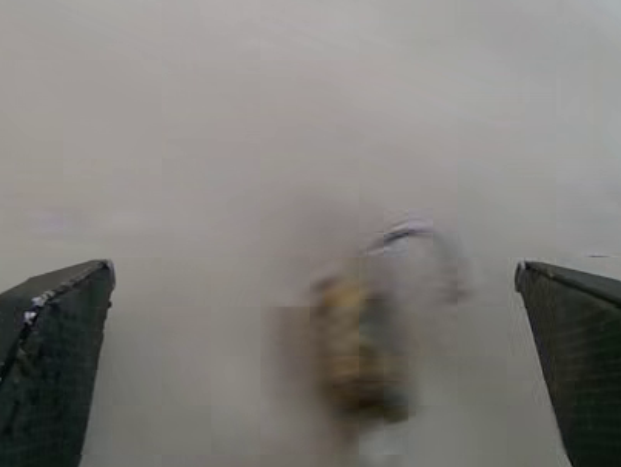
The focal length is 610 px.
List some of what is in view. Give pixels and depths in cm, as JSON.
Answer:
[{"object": "brass padlock", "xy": [358, 342], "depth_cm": 11.5}]

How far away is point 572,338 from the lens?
0.287ft

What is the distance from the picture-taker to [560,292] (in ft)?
0.301

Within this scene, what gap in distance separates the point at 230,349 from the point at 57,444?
0.126 ft

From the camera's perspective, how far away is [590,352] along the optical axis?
0.083 metres

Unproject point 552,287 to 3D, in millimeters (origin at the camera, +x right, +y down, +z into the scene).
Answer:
(36, 8, 94)

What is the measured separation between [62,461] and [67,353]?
0.044ft

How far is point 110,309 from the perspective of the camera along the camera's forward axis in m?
0.097

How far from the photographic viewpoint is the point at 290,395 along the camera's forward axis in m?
0.107

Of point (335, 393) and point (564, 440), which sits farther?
point (335, 393)

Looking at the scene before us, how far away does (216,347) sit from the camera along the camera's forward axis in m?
0.105

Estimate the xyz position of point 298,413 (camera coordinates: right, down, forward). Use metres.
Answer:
(-0.002, 0.032, 0.106)

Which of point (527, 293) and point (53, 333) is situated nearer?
point (53, 333)

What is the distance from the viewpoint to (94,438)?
0.084 m

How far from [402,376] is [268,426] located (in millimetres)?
29

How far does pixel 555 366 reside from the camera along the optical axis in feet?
0.303
